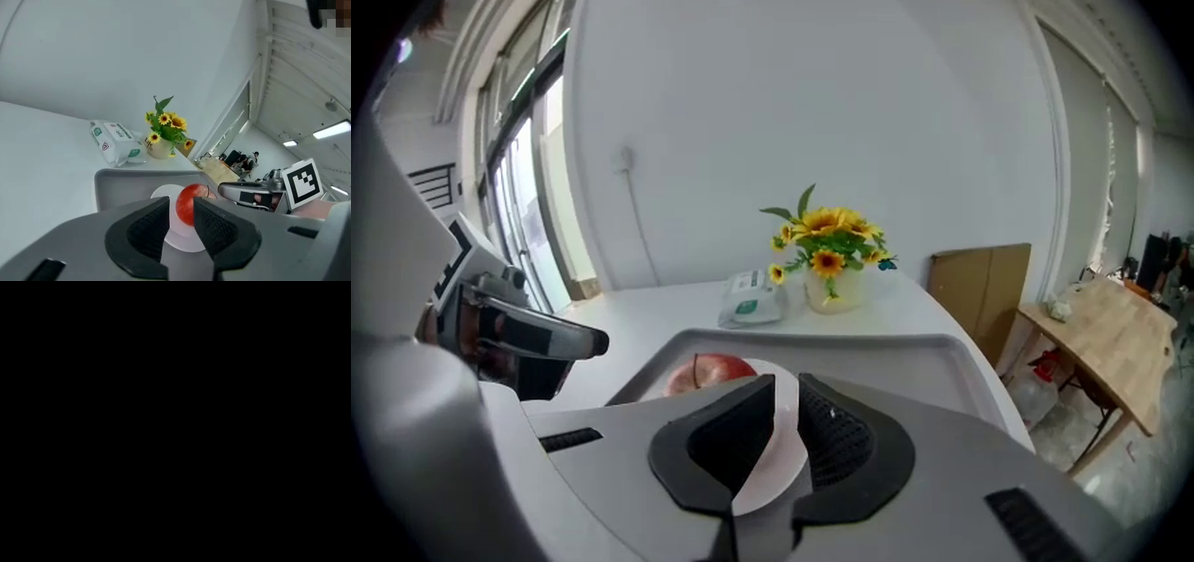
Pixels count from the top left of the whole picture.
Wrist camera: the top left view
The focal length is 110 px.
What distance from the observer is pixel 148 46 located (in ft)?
1.44

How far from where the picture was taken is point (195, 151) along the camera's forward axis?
168.4 cm

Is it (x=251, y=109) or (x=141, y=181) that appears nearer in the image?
(x=141, y=181)

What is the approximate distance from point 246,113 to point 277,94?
1443 millimetres

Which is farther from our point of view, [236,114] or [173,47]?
[236,114]

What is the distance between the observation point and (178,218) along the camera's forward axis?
17.6cm

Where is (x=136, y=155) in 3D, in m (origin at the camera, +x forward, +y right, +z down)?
(0.279, -0.102, 0.038)

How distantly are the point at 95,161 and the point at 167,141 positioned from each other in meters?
0.22

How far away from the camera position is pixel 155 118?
368 mm

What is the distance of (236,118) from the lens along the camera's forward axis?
2900 mm

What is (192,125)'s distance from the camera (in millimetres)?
1134

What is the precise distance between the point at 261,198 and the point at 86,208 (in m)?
0.30

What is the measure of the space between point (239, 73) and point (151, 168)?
5.067 feet

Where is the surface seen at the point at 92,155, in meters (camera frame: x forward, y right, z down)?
(0.233, -0.206, 0.033)

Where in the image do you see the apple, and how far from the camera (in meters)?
[188,203], 0.163 meters

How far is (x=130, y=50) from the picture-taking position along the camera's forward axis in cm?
40.0

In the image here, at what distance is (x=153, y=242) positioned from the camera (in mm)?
65

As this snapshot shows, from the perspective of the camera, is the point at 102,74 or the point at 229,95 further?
the point at 229,95
